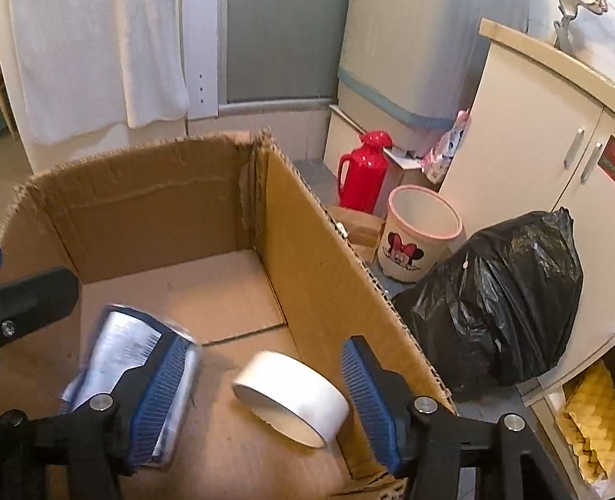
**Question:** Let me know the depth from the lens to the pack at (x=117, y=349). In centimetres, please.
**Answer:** 20.5

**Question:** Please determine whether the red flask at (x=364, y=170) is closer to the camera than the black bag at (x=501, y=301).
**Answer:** No

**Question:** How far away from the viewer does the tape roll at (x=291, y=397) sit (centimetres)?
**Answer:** 18.2

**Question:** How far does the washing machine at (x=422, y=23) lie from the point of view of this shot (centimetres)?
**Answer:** 69.1

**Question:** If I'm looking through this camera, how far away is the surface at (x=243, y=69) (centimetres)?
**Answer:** 104.2

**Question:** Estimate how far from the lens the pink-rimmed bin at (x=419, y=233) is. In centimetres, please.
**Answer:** 84.4

